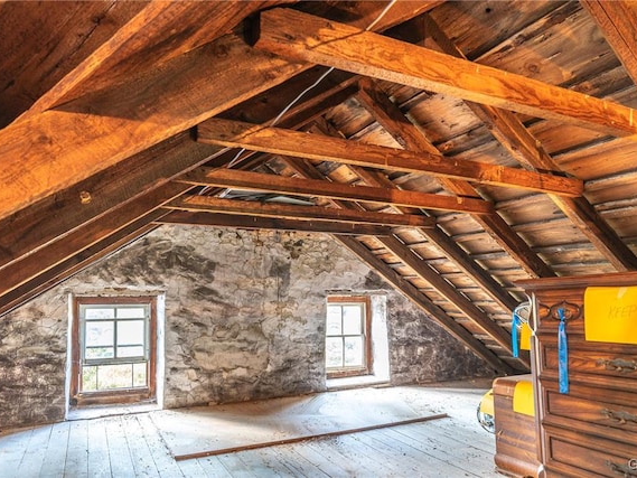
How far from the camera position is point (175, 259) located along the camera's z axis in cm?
456

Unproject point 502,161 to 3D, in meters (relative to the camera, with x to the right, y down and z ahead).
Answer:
(1.27, -0.53, 3.06)

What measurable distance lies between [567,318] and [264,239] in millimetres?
3445

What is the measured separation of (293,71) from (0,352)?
417 cm

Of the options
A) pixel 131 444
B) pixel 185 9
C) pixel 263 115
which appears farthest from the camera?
pixel 131 444

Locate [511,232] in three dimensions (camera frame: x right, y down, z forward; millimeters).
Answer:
(1561, -54, 3589)

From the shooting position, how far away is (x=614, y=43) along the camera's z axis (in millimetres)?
1811

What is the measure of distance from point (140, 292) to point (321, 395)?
2.30 m

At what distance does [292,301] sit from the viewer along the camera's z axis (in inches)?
200

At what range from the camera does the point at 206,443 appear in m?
3.44

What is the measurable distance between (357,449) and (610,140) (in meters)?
2.73

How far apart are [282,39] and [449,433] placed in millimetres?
3719

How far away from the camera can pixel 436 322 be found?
5.87 meters

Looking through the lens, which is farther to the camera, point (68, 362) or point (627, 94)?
point (68, 362)

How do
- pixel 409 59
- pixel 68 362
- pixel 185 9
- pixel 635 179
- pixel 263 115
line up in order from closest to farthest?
pixel 185 9
pixel 409 59
pixel 263 115
pixel 635 179
pixel 68 362

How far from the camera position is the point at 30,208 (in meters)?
1.36

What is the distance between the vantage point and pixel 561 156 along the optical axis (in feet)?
9.03

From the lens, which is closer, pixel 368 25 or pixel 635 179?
pixel 368 25

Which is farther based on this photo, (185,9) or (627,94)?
(627,94)

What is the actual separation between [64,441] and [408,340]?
388cm

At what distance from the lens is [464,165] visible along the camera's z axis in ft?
8.37

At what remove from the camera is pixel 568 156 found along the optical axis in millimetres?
2725

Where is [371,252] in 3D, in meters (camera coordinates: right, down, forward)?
(0.62, 0.16, 5.22)
